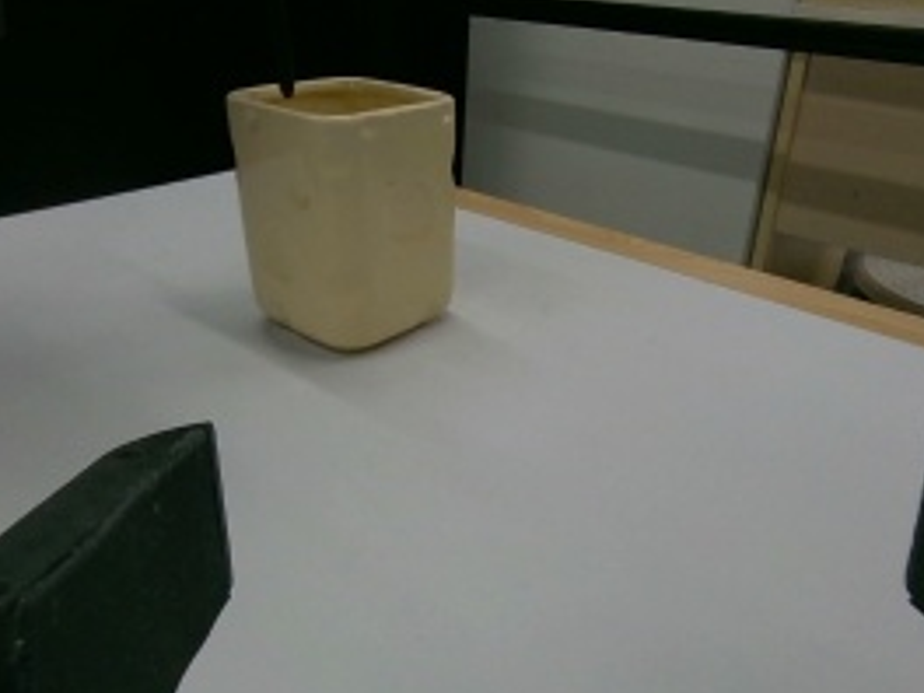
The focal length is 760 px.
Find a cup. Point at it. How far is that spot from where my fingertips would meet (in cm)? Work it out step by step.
Where the fingertips would meet: pixel (562, 449), depth ≈ 11.2 cm
Cup: pixel (341, 148), depth ≈ 30.6 cm
Ahead = object depth - fingertip depth = 30.6 - 11.2 = 19.4 cm
Right of the fingertips ≈ -7.4 cm
Down from the fingertips ≈ -11.0 cm
Total distance = √(ahead² + right² + down²) = √(19.4² + (-7.4)² + (-11.0)²) = 23.5 cm
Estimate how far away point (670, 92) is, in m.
1.489
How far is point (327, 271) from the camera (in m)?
0.334
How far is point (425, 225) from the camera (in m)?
0.355
